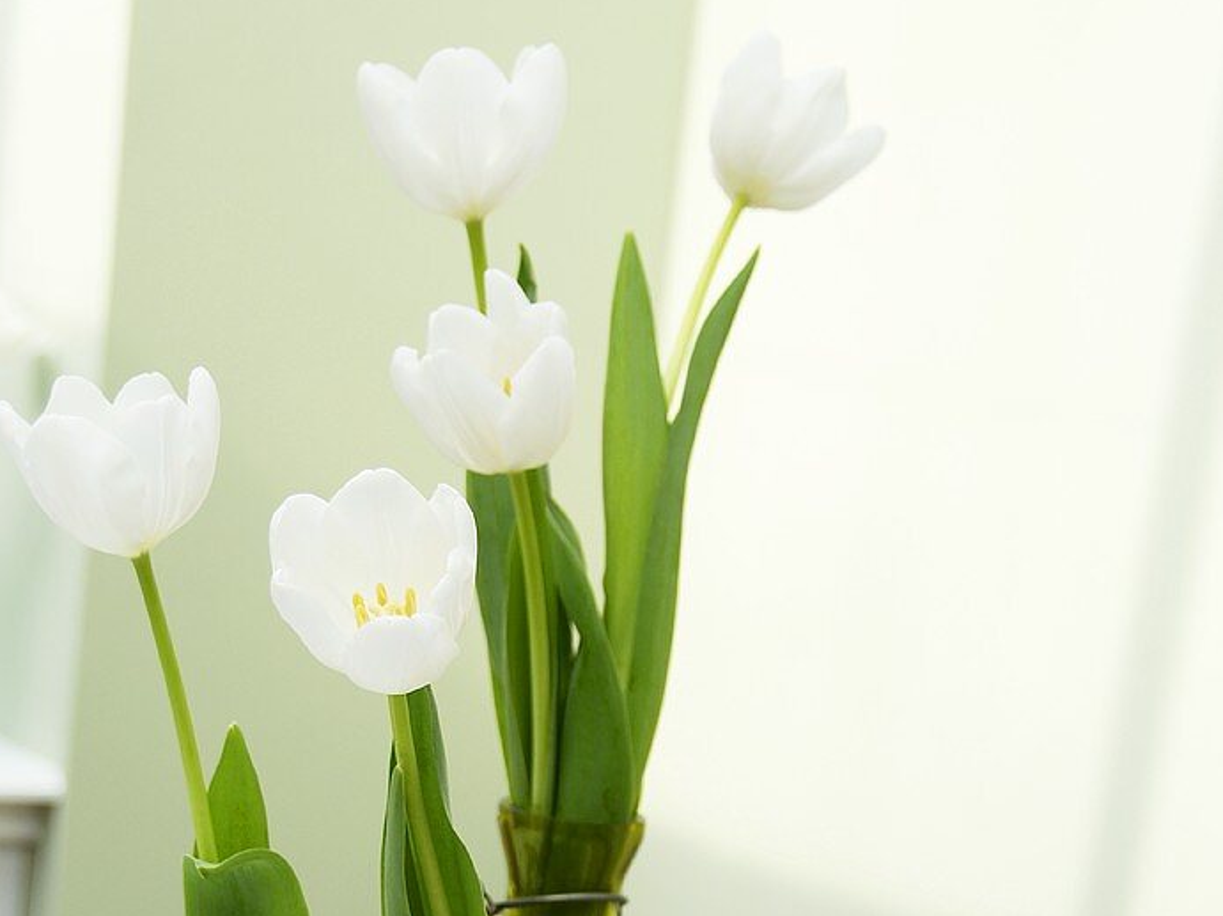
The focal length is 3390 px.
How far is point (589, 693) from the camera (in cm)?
103.3
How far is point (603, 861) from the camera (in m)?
1.049
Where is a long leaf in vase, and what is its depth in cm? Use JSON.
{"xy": [672, 527], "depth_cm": 105.6}
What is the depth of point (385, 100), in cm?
100.0
